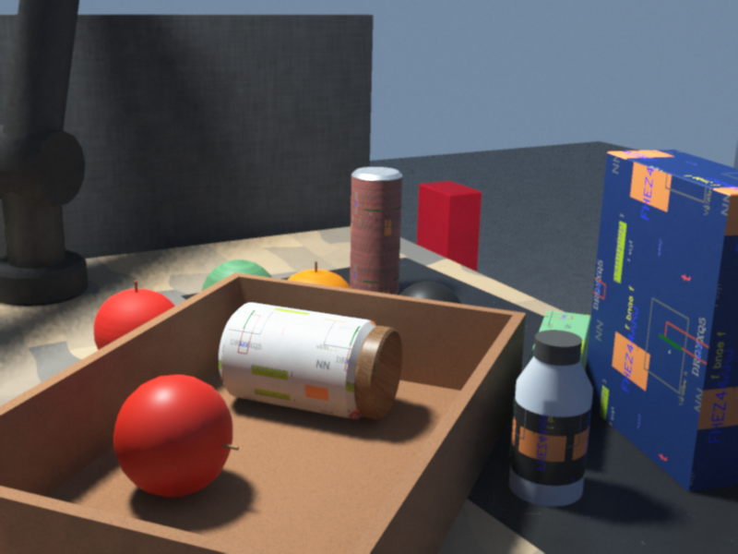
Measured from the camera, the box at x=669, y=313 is 647 millimeters away.
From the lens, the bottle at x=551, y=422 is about 601 millimeters away.
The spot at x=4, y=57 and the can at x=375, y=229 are 460 millimeters apart.
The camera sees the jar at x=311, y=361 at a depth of 697 millimeters.
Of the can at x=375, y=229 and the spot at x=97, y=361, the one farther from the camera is the can at x=375, y=229.
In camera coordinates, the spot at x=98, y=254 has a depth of 1163 millimeters.
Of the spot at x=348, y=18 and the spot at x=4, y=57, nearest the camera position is the spot at x=4, y=57.
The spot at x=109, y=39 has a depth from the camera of 1100 millimeters.
